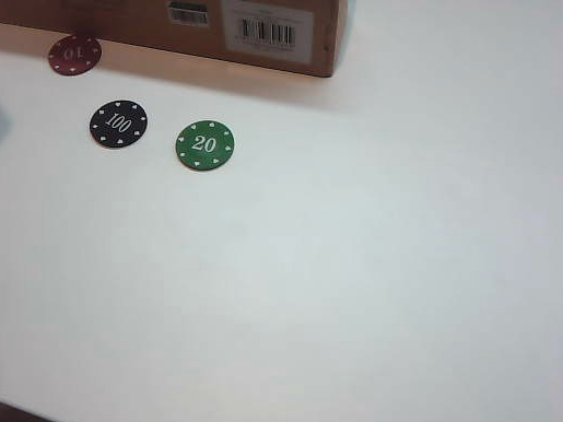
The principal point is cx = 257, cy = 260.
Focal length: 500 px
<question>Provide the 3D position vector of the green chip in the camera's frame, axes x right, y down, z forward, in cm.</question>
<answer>(-3.4, -7.8, 32.6)</answer>
